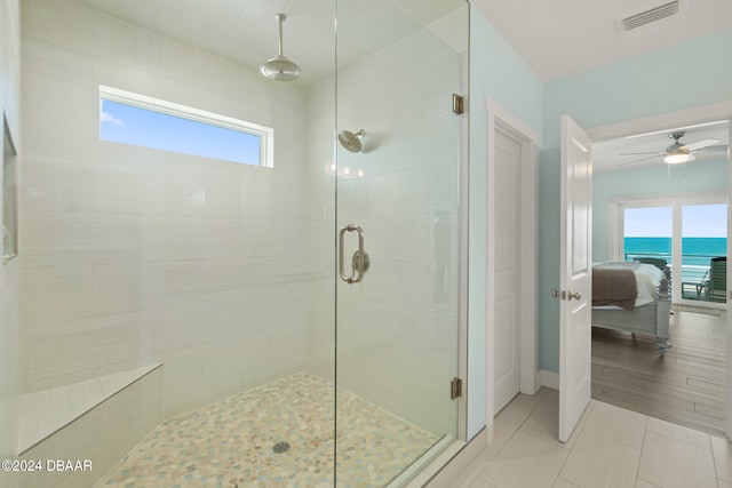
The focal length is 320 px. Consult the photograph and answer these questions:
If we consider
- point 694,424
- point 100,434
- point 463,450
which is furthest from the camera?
point 694,424

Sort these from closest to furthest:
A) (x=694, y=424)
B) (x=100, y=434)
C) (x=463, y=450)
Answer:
(x=100, y=434)
(x=463, y=450)
(x=694, y=424)

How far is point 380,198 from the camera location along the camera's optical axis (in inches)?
65.1

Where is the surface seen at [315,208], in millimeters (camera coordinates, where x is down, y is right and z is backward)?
(-242, -348, -2217)

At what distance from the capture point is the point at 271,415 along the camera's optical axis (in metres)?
2.10

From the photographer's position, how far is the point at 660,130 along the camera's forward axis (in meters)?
2.31

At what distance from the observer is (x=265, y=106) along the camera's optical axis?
210 centimetres

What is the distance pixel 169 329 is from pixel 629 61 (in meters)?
3.64

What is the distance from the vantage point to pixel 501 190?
95.3 inches

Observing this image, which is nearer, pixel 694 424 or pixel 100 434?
pixel 100 434

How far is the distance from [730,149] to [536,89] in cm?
129

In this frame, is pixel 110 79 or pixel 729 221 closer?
pixel 110 79

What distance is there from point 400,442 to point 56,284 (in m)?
1.82

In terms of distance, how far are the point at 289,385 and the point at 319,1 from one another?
7.83 feet

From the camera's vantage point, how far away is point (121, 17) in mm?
1581

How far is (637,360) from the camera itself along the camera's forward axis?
3299mm

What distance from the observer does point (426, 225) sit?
182 centimetres

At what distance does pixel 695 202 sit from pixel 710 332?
3120 mm

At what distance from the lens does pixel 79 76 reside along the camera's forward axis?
1517 millimetres

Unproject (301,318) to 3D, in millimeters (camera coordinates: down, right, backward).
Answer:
(542, -471, -2365)

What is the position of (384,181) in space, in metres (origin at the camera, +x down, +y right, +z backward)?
(-0.32, 0.10, -1.67)

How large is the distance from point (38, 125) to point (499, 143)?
2603mm

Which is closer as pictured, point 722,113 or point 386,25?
point 386,25
